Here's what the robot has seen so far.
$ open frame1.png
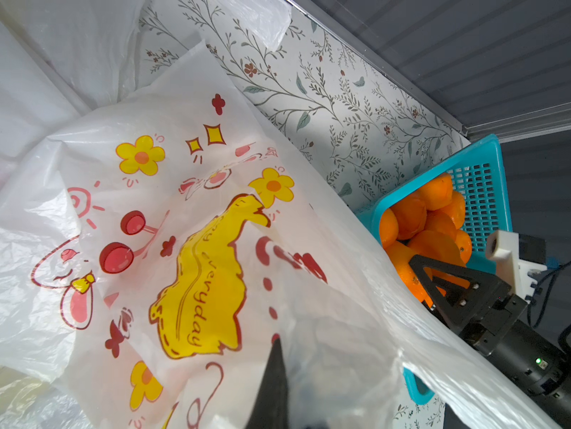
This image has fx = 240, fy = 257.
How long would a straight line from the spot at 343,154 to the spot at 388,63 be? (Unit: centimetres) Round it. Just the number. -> 20
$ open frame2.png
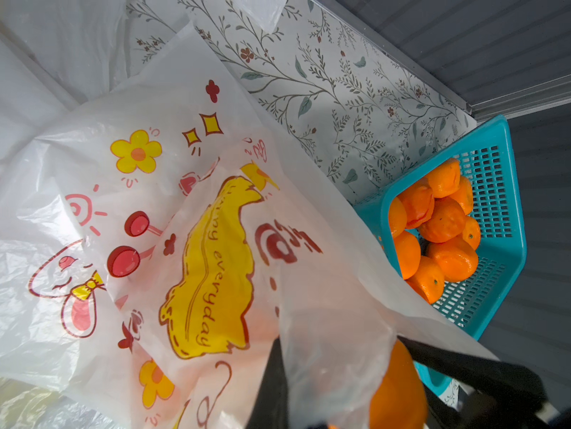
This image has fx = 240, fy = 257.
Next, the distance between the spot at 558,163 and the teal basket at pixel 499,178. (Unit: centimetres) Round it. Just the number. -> 16
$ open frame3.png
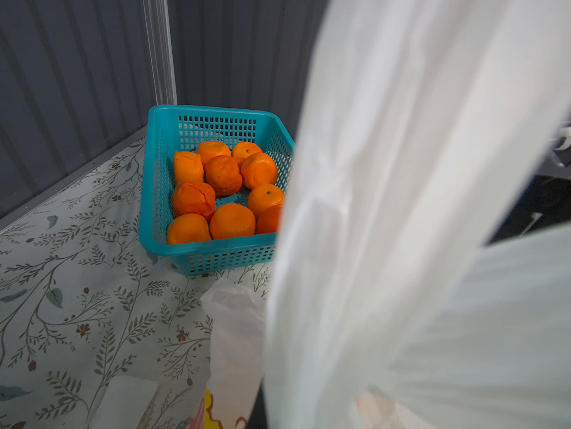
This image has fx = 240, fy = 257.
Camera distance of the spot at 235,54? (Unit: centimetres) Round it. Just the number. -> 56
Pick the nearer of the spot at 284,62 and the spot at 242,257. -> spot at 242,257
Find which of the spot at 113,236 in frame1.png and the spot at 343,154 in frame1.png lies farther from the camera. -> spot at 343,154 in frame1.png
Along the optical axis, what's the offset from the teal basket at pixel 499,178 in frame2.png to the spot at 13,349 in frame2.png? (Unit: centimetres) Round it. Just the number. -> -27
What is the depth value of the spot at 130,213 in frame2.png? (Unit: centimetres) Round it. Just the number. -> 19
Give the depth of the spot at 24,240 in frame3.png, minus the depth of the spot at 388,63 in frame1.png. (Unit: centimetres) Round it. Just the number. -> -9
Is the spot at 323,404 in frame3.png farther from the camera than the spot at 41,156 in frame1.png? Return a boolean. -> False
